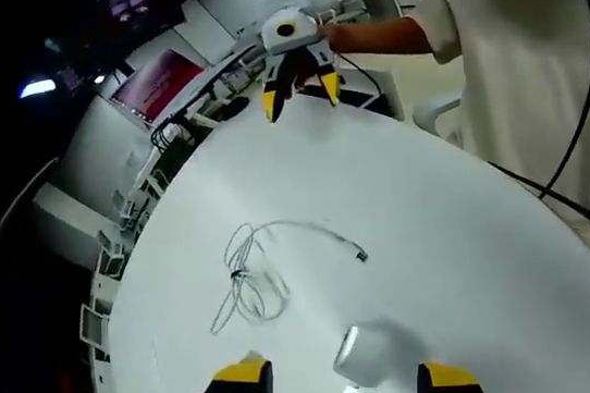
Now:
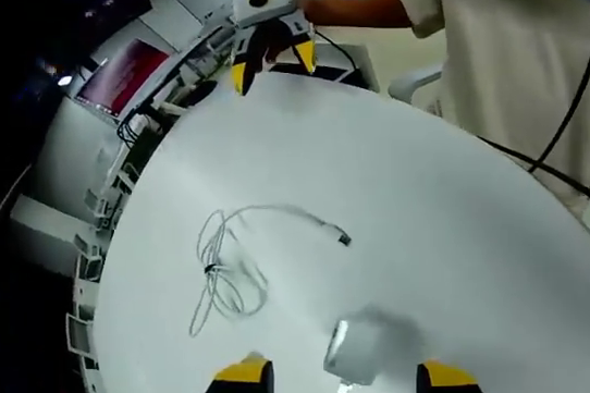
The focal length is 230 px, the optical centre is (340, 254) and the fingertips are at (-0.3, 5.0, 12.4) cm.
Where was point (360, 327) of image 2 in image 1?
[371, 335]
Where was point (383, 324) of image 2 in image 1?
[393, 332]
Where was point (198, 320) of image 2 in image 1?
[220, 320]
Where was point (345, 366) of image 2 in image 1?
[353, 368]
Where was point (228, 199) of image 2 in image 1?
[255, 212]
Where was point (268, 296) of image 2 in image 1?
[288, 303]
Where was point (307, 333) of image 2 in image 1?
[322, 338]
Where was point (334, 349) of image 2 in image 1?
[345, 353]
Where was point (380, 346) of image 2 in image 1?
[387, 351]
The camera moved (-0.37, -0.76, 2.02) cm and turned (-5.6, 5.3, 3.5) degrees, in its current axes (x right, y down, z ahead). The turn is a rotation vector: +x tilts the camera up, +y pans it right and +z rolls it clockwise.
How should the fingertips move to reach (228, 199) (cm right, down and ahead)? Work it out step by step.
In image 1: (255, 212)
Lens distortion: too large to triangulate
Depth by eye ≈ 25.3 cm
Right of the camera ≈ -13.8 cm
Down from the camera ≈ -6.7 cm
From the fingertips = (right, down, depth) − fingertips = (-13.8, -6.7, 25.3) − (-0.3, 5.0, 12.4) = (-13.5, -11.7, 12.9) cm
If I closed now, would that point be between the fingertips? no
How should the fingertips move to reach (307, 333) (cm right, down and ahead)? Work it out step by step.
In image 1: (322, 338)
Lens distortion: small
Without the rotation = (322, 338) rotated by (5.6, -5.3, -3.5) degrees = (306, 316)
Disparity in y = 316 − 333 = -17 px
Pixels from centre = 316 − 254 = 62 px
Depth = (focal length × move down − pixels from centre × move ahead) ÷ disparity = (230 × (-0.76) − 62 × 2.02) ÷ (-17) = (-174.8 − 125.24) ÷ (-17) = -300.04 ÷ (-17) = 17.6 cm
Right of the camera ≈ -2.6 cm
Down from the camera ≈ 6.4 cm
From the fingertips = (right, down, depth) − fingertips = (-2.6, 6.4, 17.6) − (-0.3, 5.0, 12.4) = (-2.3, 1.4, 5.2) cm
If I closed now, would that point be between the fingertips? no
